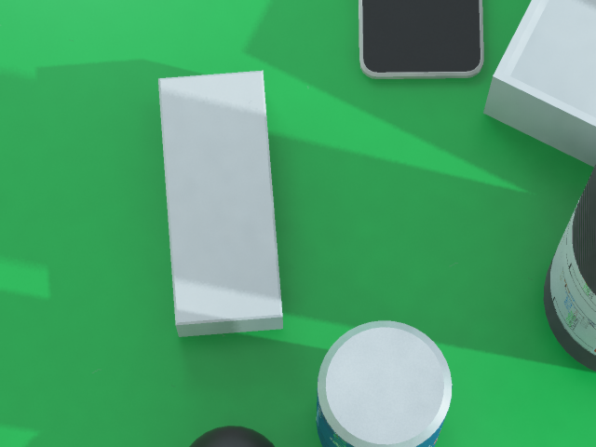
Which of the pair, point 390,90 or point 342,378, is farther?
point 390,90

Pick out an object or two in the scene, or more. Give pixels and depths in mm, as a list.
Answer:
- can (383, 388): 1290 mm

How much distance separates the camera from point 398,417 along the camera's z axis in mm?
1287

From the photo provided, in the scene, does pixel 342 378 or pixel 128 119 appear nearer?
pixel 342 378

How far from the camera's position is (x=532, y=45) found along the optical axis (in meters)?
1.451

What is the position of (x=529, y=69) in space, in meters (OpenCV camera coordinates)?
(0.127, -0.085, 1.448)

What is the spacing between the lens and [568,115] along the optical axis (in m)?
1.371

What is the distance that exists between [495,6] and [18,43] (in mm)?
264

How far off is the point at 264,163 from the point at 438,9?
13.7 centimetres

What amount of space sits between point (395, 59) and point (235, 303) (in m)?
0.168

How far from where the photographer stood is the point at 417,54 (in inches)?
56.87

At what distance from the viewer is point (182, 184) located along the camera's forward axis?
1.398m

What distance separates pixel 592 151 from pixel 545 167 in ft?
0.120

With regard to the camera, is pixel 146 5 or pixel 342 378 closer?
pixel 342 378

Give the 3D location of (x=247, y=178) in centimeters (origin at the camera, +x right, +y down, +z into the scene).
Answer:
(-2.7, -2.4, 139.9)

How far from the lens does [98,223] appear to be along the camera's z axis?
1433 mm

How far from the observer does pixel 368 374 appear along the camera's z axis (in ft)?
4.237

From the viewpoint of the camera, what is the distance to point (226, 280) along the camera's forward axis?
138.7 cm
